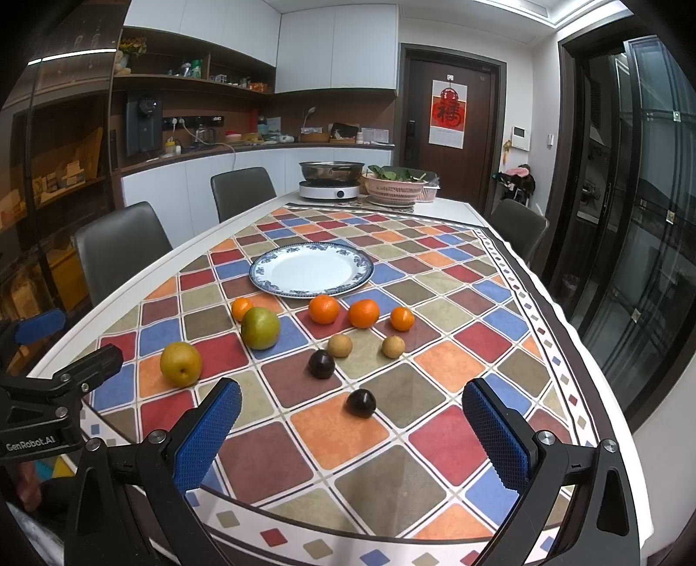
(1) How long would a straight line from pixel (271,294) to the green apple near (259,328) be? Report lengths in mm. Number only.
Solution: 139
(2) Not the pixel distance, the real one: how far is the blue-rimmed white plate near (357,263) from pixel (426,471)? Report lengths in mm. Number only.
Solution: 372
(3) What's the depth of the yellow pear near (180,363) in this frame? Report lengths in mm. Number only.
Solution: 221
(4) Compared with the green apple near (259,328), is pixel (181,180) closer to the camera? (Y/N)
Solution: N
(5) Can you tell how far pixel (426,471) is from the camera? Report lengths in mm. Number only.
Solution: 184
